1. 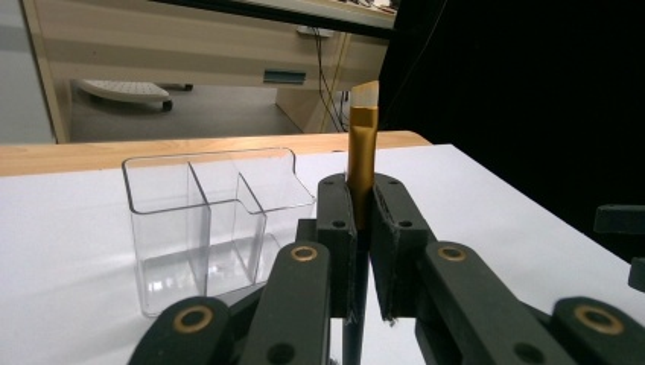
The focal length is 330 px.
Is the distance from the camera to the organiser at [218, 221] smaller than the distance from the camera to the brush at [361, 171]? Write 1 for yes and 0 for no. 0
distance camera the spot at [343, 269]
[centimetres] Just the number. 8
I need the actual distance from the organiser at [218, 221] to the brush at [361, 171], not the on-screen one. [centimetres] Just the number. 15
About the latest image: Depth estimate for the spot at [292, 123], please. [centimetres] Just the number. 200
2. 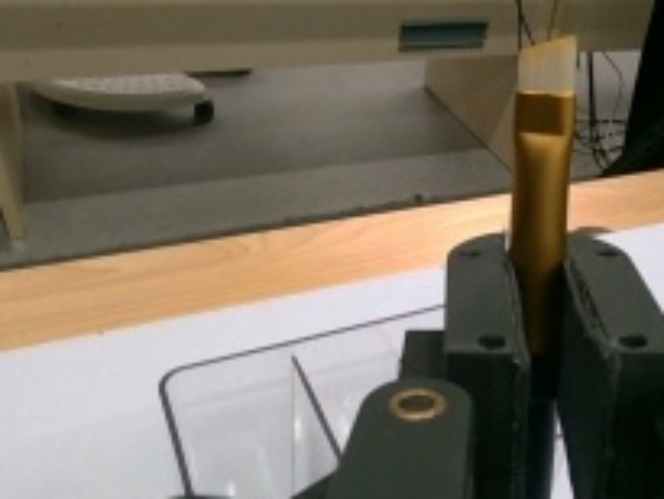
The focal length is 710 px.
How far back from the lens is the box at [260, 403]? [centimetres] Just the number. 25
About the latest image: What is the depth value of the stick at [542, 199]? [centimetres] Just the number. 9
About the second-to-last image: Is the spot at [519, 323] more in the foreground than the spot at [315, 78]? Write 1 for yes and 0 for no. 1
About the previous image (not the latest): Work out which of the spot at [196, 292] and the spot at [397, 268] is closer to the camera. spot at [397, 268]
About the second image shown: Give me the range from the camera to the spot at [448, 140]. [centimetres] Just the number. 190
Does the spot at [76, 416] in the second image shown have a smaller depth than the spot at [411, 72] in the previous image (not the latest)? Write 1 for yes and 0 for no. 1
